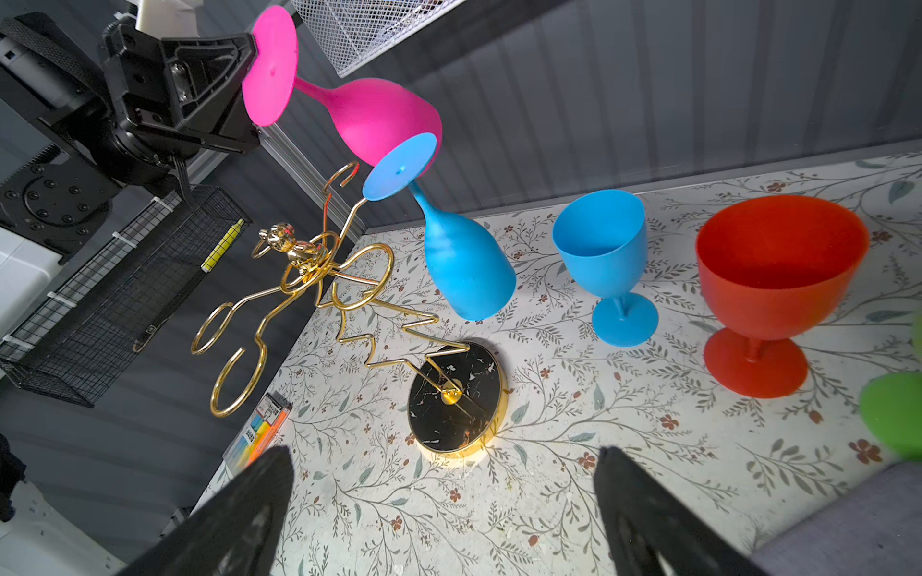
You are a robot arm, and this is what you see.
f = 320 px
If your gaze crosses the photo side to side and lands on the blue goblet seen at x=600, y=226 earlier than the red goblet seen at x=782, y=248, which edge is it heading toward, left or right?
Right
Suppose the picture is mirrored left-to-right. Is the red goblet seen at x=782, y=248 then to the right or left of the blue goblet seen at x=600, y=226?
Left
